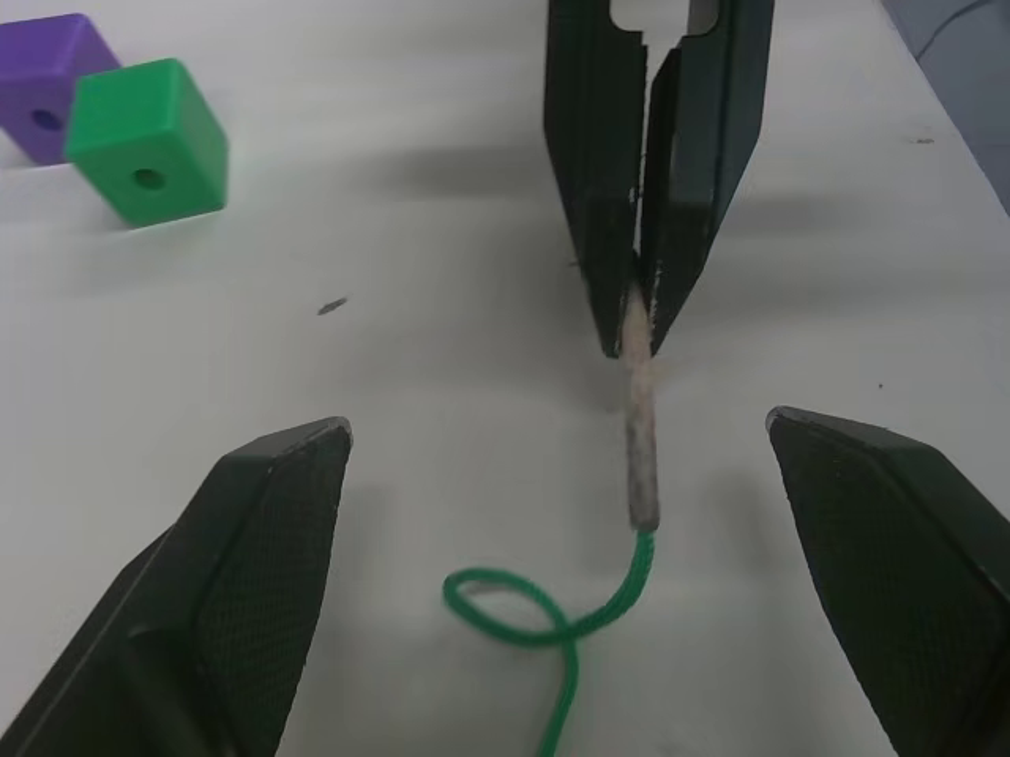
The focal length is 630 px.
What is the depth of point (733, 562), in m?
0.11
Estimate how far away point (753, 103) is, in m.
0.10
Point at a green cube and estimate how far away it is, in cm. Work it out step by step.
Location: (149, 139)
Opposite edges: (130, 67), (162, 221)
Size in pixels = sqrt((162 - 130)**2 + (221 - 67)**2) = 157 px
Physical size ~ 4.0 cm
Depth = focal length * physical size / size in pixels = 630 * 4.0 / 157 = 16.1 cm
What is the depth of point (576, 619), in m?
0.11
